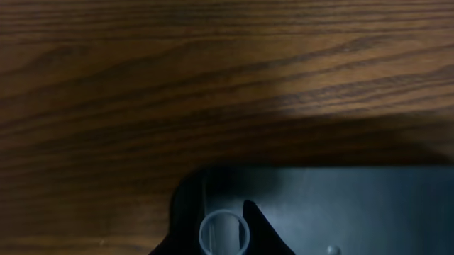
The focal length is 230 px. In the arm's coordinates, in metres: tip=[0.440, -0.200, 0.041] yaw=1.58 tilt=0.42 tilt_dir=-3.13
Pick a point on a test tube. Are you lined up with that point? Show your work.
Test tube: pixel (223, 234)
Spot straight below the gripper: (224, 183)
Error right in the image ≈ 0.001 m
Error up in the image ≈ -0.029 m
Image right, in the arm's axes = (cos(yaw), sin(yaw)) = (cos(1.58), sin(1.58)) = (-0.009, 1.000)
Image up, in the arm's axes = (-sin(yaw), cos(yaw)) = (-1.000, -0.009)
Move = error right × image right + error up × image up = 0.001 × (-0.009, 1.000) + (-0.029) × (-1.000, -0.009) = (0.029, 0.001) m
Target = tip + move = (0.440, -0.200) + (0.029, 0.001) = (0.469, -0.199) m
Length of the move = √(0.029² + 0.001²) = 0.029 m
Lined up (within 0.02 m)? 0.029 ≥ 0.02, so no
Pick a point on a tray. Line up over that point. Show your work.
Tray: pixel (369, 205)
Spot straight below the gripper: (224, 183)
Error right in the image ≈ 0.089 m
Error up in the image ≈ -0.011 m
Image right, in the arm's axes = (cos(yaw), sin(yaw)) = (cos(1.58), sin(1.58)) = (-0.009, 1.000)
Image up, in the arm's axes = (-sin(yaw), cos(yaw)) = (-1.000, -0.009)
Move = error right × image right + error up × image up = 0.089 × (-0.009, 1.000) + (-0.011) × (-1.000, -0.009) = (0.010, 0.089) m
Target = tip + move = (0.440, -0.200) + (0.010, 0.089) = (0.450, -0.111) m
Length of the move = √(0.010² + 0.089²) = 0.090 m
Lined up before moving (within 0.02 m)? 0.090 ≥ 0.02, so no
